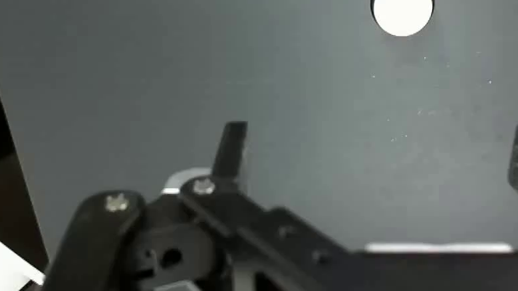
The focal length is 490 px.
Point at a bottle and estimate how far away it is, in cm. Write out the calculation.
Pixel: (401, 7)
Edge pixels: (370, 2), (434, 2)
Span in pixels = 434 - 370 = 64 px
Actual span ≈ 6.0 cm
Distance = focal length * actual span / span in pixels = 490 * 6.0 / 64 = 45.9 cm
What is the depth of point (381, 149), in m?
0.642
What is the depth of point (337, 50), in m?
0.613
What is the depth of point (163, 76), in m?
0.671
